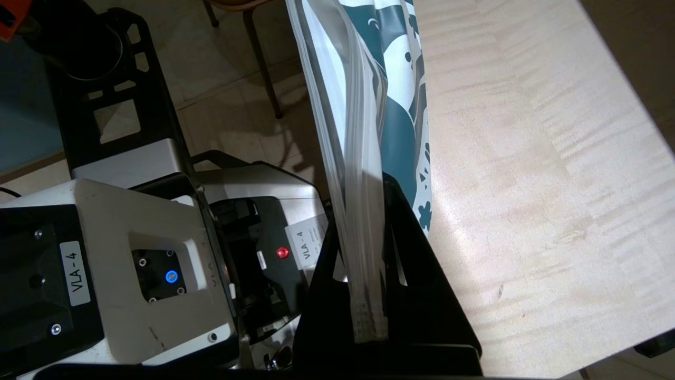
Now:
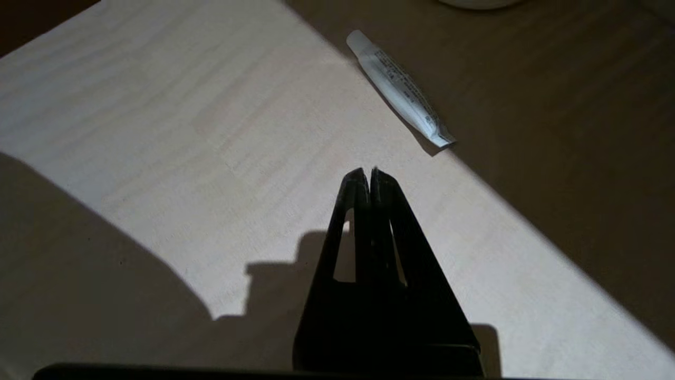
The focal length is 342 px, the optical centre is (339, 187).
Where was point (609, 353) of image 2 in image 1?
[600, 91]
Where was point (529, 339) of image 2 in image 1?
[565, 74]
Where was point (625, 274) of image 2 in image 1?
[626, 64]
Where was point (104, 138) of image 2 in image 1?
out of view
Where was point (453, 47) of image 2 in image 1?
out of view
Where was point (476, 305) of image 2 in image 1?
[545, 54]
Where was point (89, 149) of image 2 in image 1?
out of view
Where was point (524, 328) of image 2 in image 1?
[564, 69]
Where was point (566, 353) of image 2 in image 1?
[579, 85]
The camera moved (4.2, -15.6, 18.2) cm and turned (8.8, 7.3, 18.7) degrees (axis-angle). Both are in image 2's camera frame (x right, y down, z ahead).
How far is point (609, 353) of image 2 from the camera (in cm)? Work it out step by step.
Same point in image 1: (600, 91)
Lens distortion: small
Without the rotation = (600, 91) rotated by (-8.8, -7.3, -18.7) degrees = (498, 88)
Disparity in y = 88 - 353 = -265 px
Pixels from centre = 88 - 187 = -99 px
Depth = (focal length · move down - pixels from centre · move ahead) / disparity = (342 · (-15.6) - (-99) · 18.2) / (-265) = (-5335.2 - (-1801.8)) / (-265) = -3533.4 / (-265) = 13.3 cm
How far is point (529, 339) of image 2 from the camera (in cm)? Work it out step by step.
Same point in image 1: (565, 74)
Lens distortion: small
Without the rotation = (565, 74) rotated by (-8.8, -7.3, -18.7) degrees = (465, 82)
Disparity in y = 82 - 339 = -257 px
Pixels from centre = 82 - 187 = -105 px
Depth = (focal length · move down - pixels from centre · move ahead) / disparity = (342 · (-15.6) - (-105) · 18.2) / (-257) = (-5335.2 - (-1911)) / (-257) = -3424.2 / (-257) = 13.3 cm
